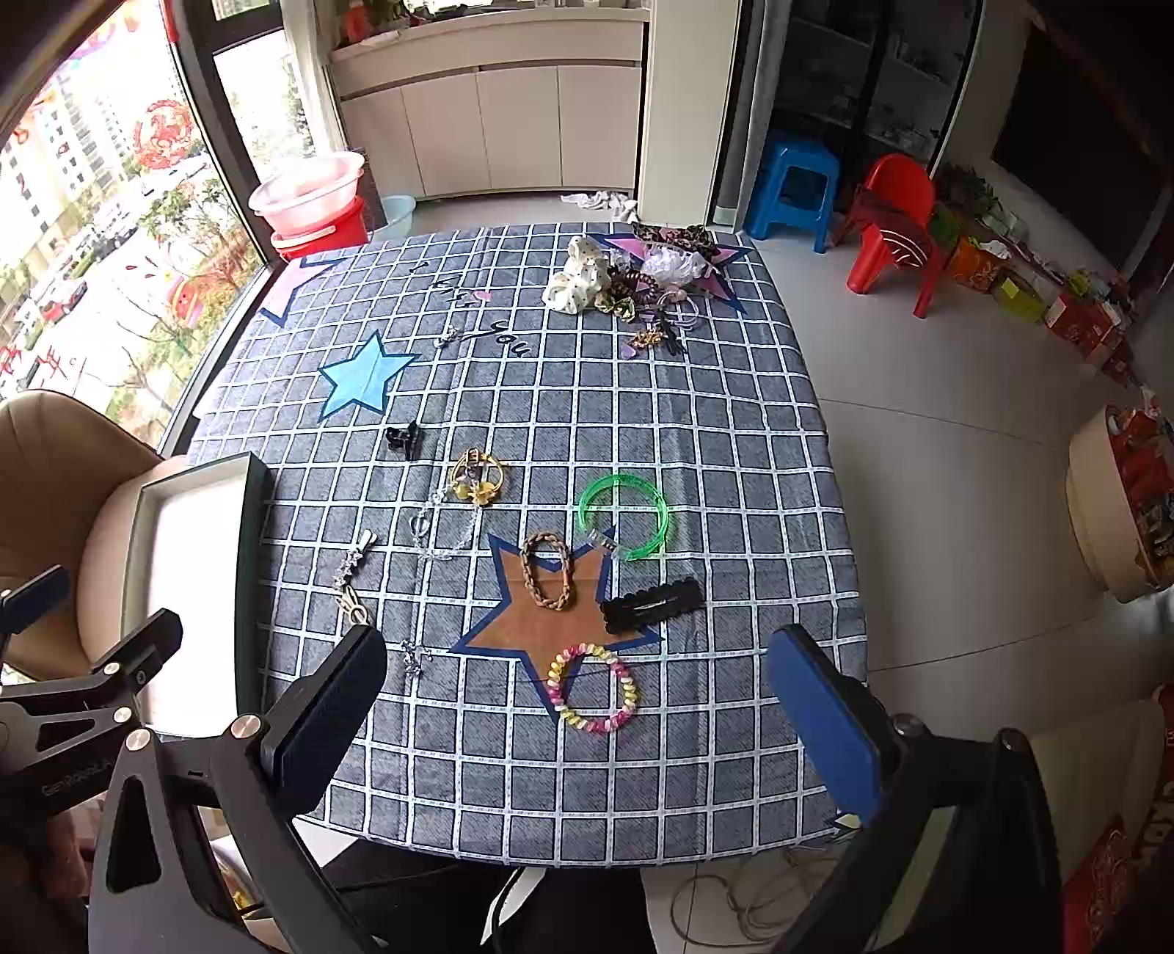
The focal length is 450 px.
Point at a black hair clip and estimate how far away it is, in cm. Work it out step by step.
Location: (666, 601)
Endpoints: (604, 620), (701, 590)
Size in pixels = √((701 − 604)² + (620 − 590)²) = 102 px
Real size ≈ 8.4 cm
Distance = focal length × real size ÷ size in pixels = 450 × 8.4 ÷ 102 = 37.1 cm
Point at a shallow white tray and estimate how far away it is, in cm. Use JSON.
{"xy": [197, 521], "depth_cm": 38.7}
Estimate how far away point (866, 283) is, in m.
1.315
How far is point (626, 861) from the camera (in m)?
0.266
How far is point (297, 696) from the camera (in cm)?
7.6
